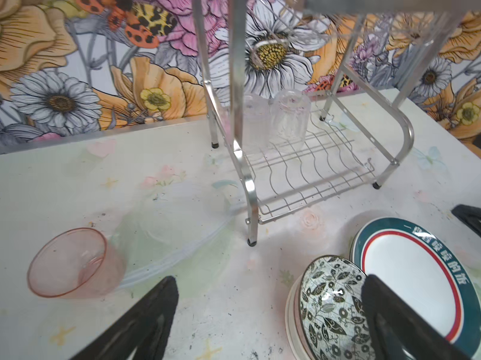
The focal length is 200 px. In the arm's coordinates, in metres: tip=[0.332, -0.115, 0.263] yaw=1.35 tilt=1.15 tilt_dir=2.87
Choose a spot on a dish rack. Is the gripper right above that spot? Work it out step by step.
Dish rack: pixel (289, 179)
Going straight down, the gripper lands at: (248, 330)
Error right in the picture ≈ 0.074 m
Error up in the picture ≈ 0.251 m
Picture right, in the arm's axes = (cos(yaw), sin(yaw)) = (cos(1.35), sin(1.35)) = (0.219, 0.976)
Picture up, in the arm's axes = (-sin(yaw), cos(yaw)) = (-0.976, 0.219)
Move = error right · picture right + error up · picture up = 0.074 · (0.219, 0.976) + 0.251 · (-0.976, 0.219) = (-0.229, 0.127) m
Goal = tip + move = (0.332, -0.115) + (-0.229, 0.127) = (0.103, 0.012) m
Length of the move = √((-0.229)² + 0.127²) = 0.262 m
Lined up (within 0.02 m)? 0.262 ≥ 0.02, so no
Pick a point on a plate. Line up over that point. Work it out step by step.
Plate: pixel (395, 250)
Going straight down, the gripper lands at: (248, 330)
Error right in the picture ≈ 0.260 m
Error up in the picture ≈ 0.107 m
Picture right, in the arm's axes = (cos(yaw), sin(yaw)) = (cos(1.35), sin(1.35)) = (0.219, 0.976)
Picture up, in the arm's axes = (-sin(yaw), cos(yaw)) = (-0.976, 0.219)
Move = error right · picture right + error up · picture up = 0.260 · (0.219, 0.976) + 0.107 · (-0.976, 0.219) = (-0.047, 0.277) m
Goal = tip + move = (0.332, -0.115) + (-0.047, 0.277) = (0.285, 0.162) m
Length of the move = √((-0.047)² + 0.277²) = 0.281 m
Already lined up (within 0.02 m)? 0.281 ≥ 0.02, so no
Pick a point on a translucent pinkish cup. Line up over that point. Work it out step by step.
Translucent pinkish cup: pixel (77, 268)
Going straight down, the gripper lands at: (248, 330)
Error right in the picture ≈ -0.256 m
Error up in the picture ≈ 0.071 m
Picture right, in the arm's axes = (cos(yaw), sin(yaw)) = (cos(1.35), sin(1.35)) = (0.219, 0.976)
Picture up, in the arm's axes = (-sin(yaw), cos(yaw)) = (-0.976, 0.219)
Move = error right · picture right + error up · picture up = -0.256 · (0.219, 0.976) + 0.071 · (-0.976, 0.219) = (-0.125, -0.234) m
Goal = tip + move = (0.332, -0.115) + (-0.125, -0.234) = (0.207, -0.349) m
Length of the move = √((-0.125)² + (-0.234)²) = 0.265 m
Already lined up (within 0.02 m)? 0.265 ≥ 0.02, so no
